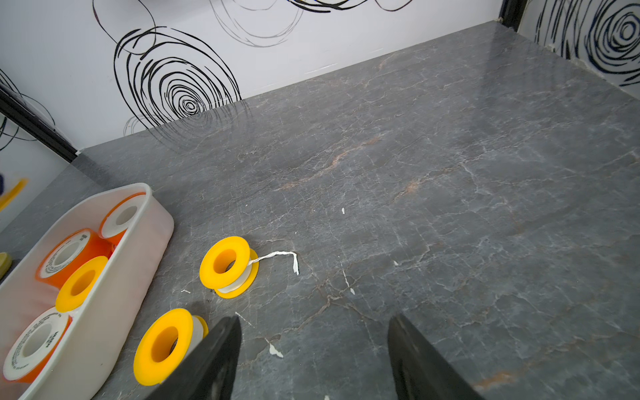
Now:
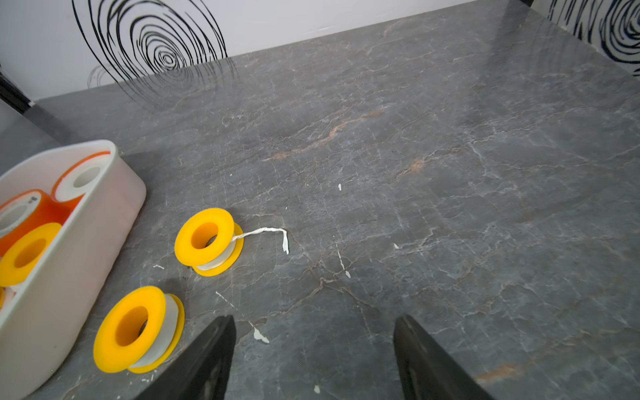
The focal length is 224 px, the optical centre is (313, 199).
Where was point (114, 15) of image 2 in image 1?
[147, 75]
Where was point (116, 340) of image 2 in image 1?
[152, 357]
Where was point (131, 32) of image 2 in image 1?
[160, 86]
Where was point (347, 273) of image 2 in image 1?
[352, 290]
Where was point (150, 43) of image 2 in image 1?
[175, 94]
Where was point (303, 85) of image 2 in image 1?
[308, 120]
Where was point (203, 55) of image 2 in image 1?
[220, 99]
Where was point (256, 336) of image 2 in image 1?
[271, 351]
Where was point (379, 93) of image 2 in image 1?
[376, 122]
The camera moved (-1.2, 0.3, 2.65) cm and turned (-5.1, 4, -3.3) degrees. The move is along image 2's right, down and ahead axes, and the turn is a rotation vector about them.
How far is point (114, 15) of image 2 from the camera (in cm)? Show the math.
In image 1: (147, 75)
Lens distortion: small, but non-square pixels can throw off triangulation
Estimated depth ≈ 47.7 cm
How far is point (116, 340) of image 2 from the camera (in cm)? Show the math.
In image 1: (152, 357)
Lens distortion: small, but non-square pixels can throw off triangulation
Estimated depth ≈ 17.4 cm
